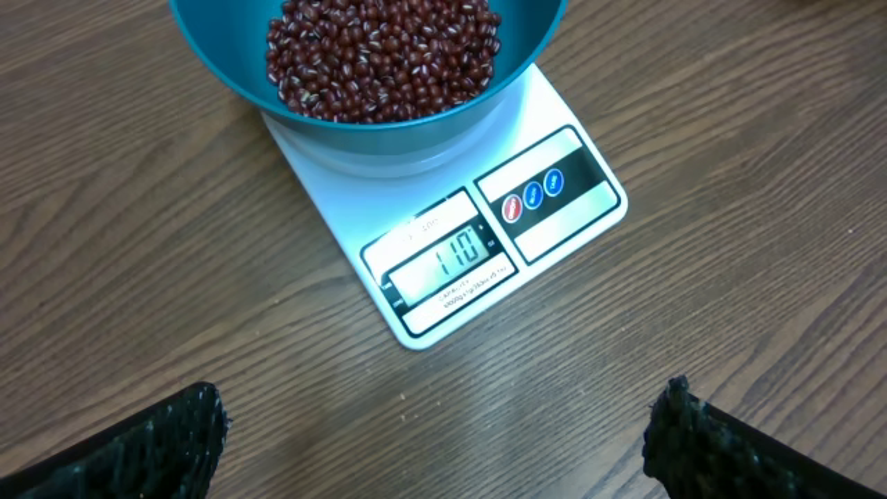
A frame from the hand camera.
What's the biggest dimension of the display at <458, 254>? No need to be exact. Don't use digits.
five centimetres
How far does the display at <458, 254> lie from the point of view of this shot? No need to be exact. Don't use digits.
twenty-four centimetres
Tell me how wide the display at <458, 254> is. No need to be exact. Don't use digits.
two centimetres
